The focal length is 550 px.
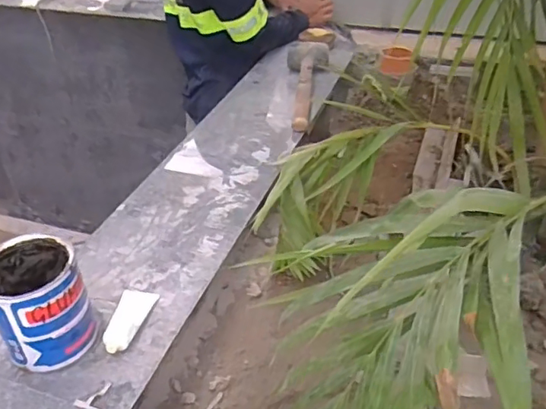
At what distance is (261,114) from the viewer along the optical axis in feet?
3.581

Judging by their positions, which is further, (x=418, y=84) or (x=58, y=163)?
(x=58, y=163)

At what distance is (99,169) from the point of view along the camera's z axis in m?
2.050

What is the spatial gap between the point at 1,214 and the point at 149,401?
210.5 centimetres

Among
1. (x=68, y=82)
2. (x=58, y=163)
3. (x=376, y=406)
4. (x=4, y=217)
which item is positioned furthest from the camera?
(x=4, y=217)

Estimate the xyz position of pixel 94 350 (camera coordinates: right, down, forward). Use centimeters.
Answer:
(-20.7, 17.0, 63.5)

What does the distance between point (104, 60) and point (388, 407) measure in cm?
156.5

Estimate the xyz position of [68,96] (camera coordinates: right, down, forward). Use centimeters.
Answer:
(-71.4, -37.6, 191.1)

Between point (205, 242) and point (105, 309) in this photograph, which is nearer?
point (105, 309)

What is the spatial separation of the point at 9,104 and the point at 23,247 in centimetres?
160.3

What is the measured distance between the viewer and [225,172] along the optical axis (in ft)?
3.083

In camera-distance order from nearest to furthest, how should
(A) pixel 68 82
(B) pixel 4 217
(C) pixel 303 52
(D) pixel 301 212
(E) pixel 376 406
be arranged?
(E) pixel 376 406, (D) pixel 301 212, (C) pixel 303 52, (A) pixel 68 82, (B) pixel 4 217

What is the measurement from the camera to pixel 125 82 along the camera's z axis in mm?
1755

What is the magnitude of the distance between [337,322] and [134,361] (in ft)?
0.832

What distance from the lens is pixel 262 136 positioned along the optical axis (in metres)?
1.022

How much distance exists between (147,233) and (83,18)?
1.137 m

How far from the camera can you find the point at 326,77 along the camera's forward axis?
1.213 m

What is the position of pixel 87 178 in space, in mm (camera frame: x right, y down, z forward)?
(-708, -100, 2089)

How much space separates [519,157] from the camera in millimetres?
721

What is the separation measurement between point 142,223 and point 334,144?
314mm

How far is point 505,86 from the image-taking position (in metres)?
0.692

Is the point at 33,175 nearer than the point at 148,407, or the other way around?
the point at 148,407

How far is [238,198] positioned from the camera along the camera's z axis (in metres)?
0.877
